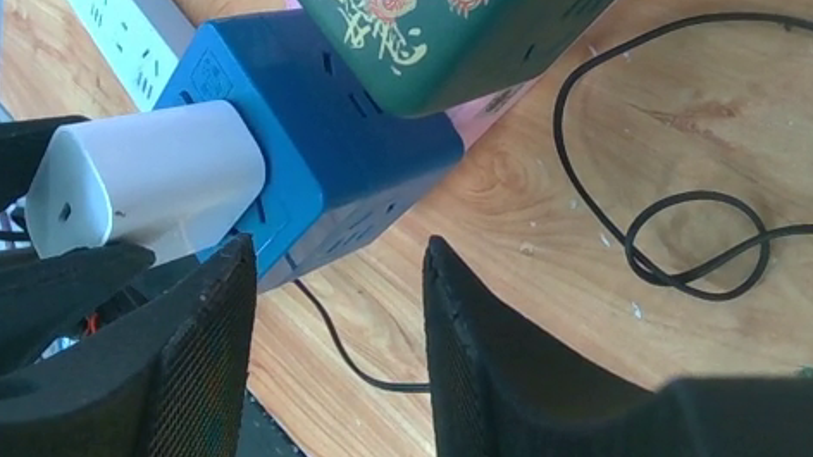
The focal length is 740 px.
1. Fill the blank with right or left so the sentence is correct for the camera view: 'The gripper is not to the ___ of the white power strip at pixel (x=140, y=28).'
left
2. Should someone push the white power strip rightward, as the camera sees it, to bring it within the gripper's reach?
yes
